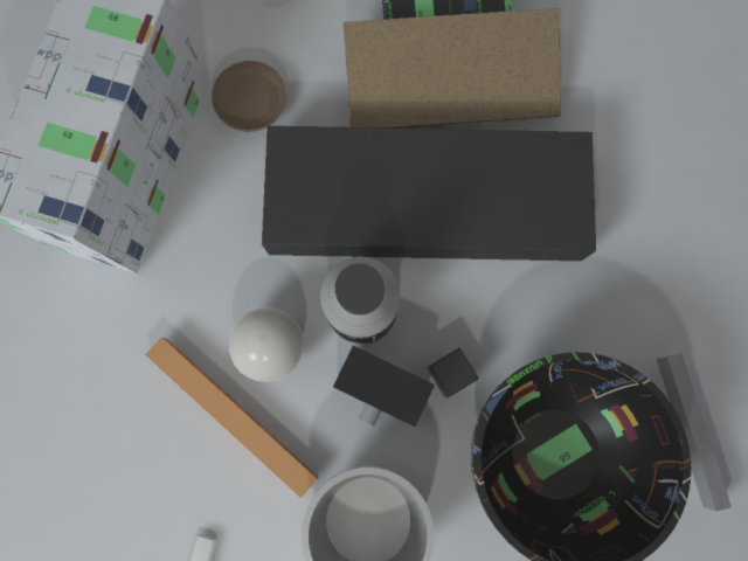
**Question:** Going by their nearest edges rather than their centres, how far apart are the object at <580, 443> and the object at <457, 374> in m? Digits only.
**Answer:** 0.02

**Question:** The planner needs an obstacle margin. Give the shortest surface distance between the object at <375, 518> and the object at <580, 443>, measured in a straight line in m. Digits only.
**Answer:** 0.03

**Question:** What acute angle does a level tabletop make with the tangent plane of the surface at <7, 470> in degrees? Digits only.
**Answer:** 0

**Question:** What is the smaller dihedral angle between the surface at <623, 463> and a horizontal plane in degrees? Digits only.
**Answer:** 46

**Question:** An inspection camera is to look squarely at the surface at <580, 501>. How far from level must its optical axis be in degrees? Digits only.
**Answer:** 52

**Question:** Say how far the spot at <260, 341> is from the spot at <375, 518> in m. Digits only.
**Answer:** 0.15

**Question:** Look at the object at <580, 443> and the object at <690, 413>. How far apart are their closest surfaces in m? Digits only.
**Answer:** 0.03

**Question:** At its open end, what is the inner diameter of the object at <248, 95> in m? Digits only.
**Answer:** 0.06

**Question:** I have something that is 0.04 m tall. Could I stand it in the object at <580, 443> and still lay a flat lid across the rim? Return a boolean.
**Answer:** True

